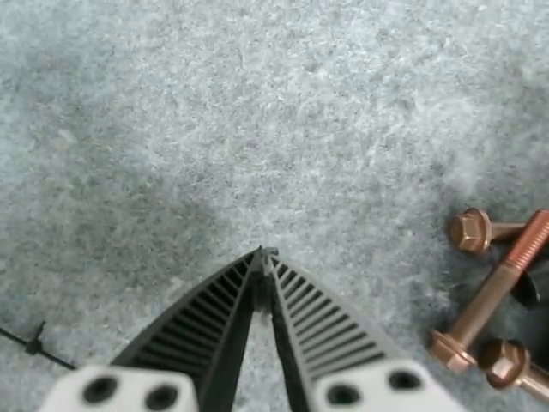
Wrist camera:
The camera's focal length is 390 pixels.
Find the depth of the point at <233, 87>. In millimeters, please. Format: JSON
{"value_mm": 187}

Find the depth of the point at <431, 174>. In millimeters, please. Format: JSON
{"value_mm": 176}

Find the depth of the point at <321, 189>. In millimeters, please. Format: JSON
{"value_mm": 174}

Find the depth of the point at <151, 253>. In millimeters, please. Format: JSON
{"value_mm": 168}

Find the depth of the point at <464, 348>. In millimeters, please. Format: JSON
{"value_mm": 148}

